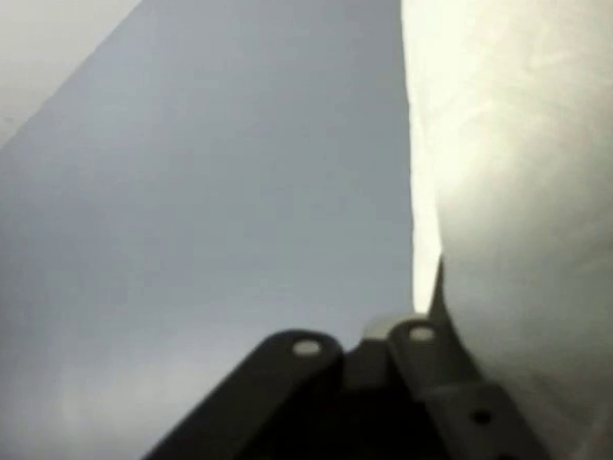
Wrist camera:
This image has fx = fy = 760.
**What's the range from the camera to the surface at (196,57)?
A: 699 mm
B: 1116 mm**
B: 1116 mm

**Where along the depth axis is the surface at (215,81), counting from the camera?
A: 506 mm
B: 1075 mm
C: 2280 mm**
B: 1075 mm

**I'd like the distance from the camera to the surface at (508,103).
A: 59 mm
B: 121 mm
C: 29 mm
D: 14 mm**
B: 121 mm

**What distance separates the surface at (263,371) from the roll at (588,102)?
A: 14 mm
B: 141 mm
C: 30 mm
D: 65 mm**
D: 65 mm

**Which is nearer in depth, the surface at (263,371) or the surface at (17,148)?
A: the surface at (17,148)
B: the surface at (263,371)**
B: the surface at (263,371)

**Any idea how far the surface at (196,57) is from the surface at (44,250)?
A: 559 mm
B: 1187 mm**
B: 1187 mm

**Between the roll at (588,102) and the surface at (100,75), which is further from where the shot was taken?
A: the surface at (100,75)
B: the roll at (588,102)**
A: the surface at (100,75)

